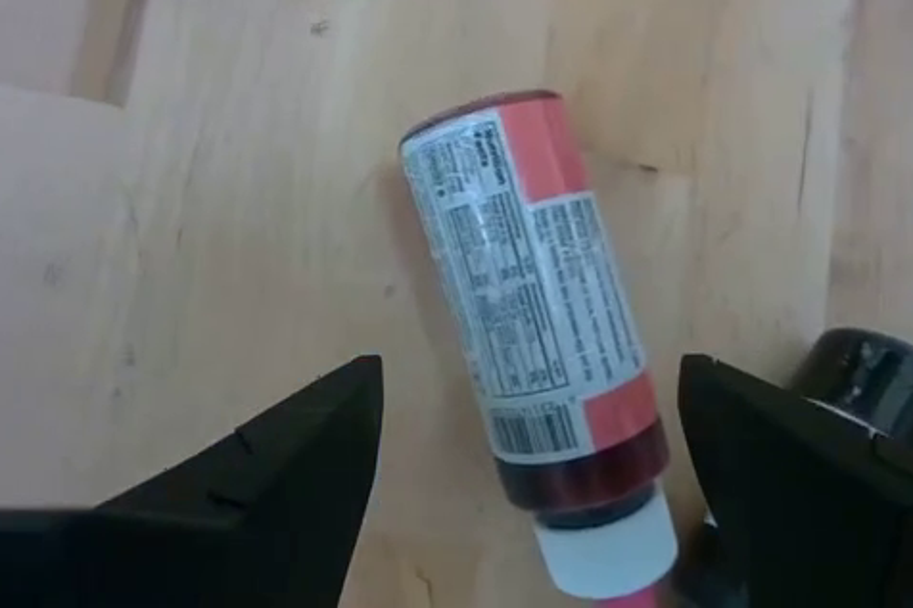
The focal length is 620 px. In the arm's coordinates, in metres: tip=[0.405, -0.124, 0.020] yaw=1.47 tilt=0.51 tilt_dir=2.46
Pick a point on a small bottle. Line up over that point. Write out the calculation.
Small bottle: at (530, 332)
Going straight down, the gripper lands at: (531, 376)
Offset right in the image ≈ 0.000 m
Offset up in the image ≈ 0.008 m
Image right, in the arm's axes = (cos(yaw), sin(yaw)) = (cos(1.47), sin(1.47)) = (0.101, 0.995)
Image up, in the arm's axes = (-sin(yaw), cos(yaw)) = (-0.995, 0.101)
Move = offset right × image right + offset up × image up = 0.000 × (0.101, 0.995) + 0.008 × (-0.995, 0.101) = (-0.008, 0.001) m
New position = tip + move = (0.405, -0.124) + (-0.008, 0.001) = (0.397, -0.123) m
Length of the move = √((-0.008)² + 0.001²) = 0.008 m
Lined up before the move (within 0.02 m)? 0.008 < 0.02, so yes
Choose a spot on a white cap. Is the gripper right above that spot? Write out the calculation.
White cap: at (607, 553)
Going straight down, the gripper lands at: (531, 376)
Offset right in the image ≈ 0.016 m
Offset up in the image ≈ -0.034 m
Image right, in the arm's axes = (cos(yaw), sin(yaw)) = (cos(1.47), sin(1.47)) = (0.101, 0.995)
Image up, in the arm's axes = (-sin(yaw), cos(yaw)) = (-0.995, 0.101)
Move = offset right × image right + offset up × image up = 0.016 × (0.101, 0.995) + (-0.034) × (-0.995, 0.101) = (0.035, 0.012) m
New position = tip + move = (0.405, -0.124) + (0.035, 0.012) = (0.440, -0.112) m
Length of the move = √(0.035² + 0.012²) = 0.037 m
Lined up (within 0.02 m)? 0.037 ≥ 0.02, so no
